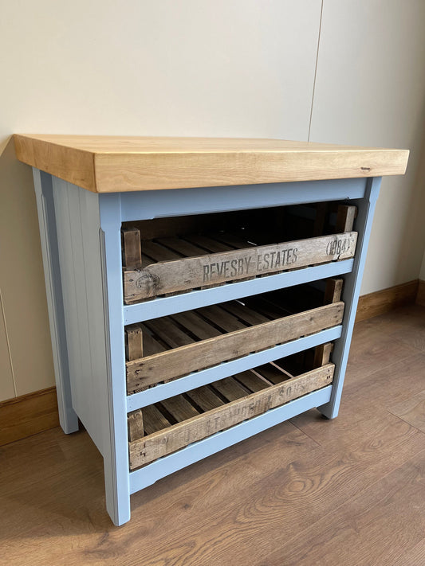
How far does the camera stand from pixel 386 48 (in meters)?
1.78

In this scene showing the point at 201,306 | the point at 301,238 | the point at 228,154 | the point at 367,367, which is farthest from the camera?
the point at 367,367

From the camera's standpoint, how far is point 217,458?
1288mm

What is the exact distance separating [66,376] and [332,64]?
149cm

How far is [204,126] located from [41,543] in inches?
49.5

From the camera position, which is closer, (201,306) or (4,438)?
(201,306)

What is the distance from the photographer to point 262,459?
129cm

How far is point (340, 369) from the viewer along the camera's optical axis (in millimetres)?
1395

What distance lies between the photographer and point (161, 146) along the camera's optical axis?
89 centimetres

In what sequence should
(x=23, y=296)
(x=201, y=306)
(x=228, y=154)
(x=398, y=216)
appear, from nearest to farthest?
(x=228, y=154) → (x=201, y=306) → (x=23, y=296) → (x=398, y=216)

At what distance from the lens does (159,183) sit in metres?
0.75

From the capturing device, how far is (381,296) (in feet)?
7.73

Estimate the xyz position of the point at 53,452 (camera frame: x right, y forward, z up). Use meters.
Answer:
(-0.48, 1.29, -0.52)

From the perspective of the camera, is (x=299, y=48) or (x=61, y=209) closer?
(x=61, y=209)

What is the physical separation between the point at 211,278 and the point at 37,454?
81cm

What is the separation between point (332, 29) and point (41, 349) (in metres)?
1.54

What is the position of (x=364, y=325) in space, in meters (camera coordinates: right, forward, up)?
(0.81, 2.24, -0.23)

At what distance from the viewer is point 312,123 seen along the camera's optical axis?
5.46 feet

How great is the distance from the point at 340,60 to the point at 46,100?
45.3 inches

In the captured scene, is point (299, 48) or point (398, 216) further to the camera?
point (398, 216)

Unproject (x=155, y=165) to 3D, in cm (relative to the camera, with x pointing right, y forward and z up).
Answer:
(-10, 74, 21)

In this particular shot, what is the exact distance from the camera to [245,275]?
1.04 m

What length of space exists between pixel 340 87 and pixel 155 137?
88 cm
